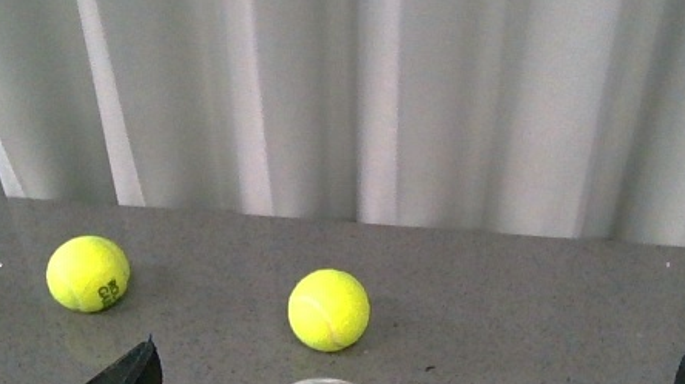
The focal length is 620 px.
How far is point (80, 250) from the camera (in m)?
0.550
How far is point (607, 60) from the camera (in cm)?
58.9
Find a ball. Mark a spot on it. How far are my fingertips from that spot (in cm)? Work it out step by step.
Where the fingertips would meet: at (405, 364), depth ≈ 10.0 cm
Ball: at (327, 303), depth ≈ 50.3 cm
Forward = object depth − fingertip depth = 50.3 − 10.0 = 40.3 cm
Right of the fingertips ≈ -3.2 cm
Down from the fingertips ≈ 4.0 cm
Total distance = √(forward² + right² + down²) = √(40.3² + (-3.2)² + 4.0²) = 40.6 cm
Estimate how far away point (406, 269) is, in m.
0.645
